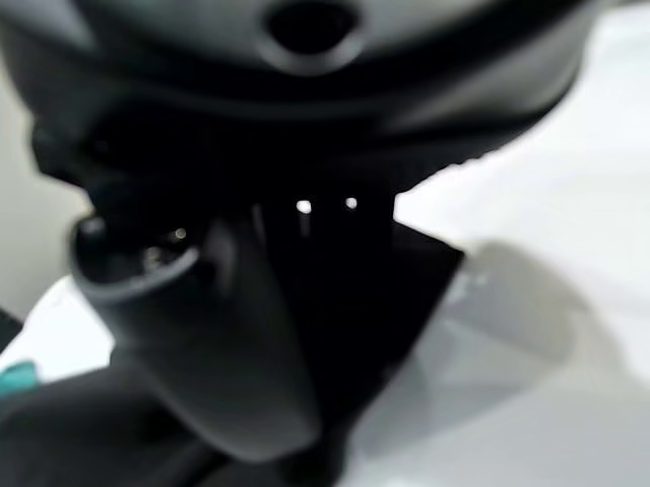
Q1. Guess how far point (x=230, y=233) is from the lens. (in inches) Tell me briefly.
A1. Point (x=230, y=233) is at a depth of 3.2 inches.

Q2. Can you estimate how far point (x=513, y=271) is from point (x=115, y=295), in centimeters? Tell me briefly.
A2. The direct distance between point (x=115, y=295) and point (x=513, y=271) works out to 9.1 centimeters.

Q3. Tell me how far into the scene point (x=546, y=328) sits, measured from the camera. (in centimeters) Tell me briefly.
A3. The range from the camera to point (x=546, y=328) is 6.3 centimeters.

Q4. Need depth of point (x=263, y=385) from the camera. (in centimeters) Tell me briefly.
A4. The depth of point (x=263, y=385) is 9.4 centimeters.

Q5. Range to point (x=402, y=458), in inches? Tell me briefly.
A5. Point (x=402, y=458) has a depth from the camera of 2.4 inches.

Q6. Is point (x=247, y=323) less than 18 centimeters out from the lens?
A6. Yes

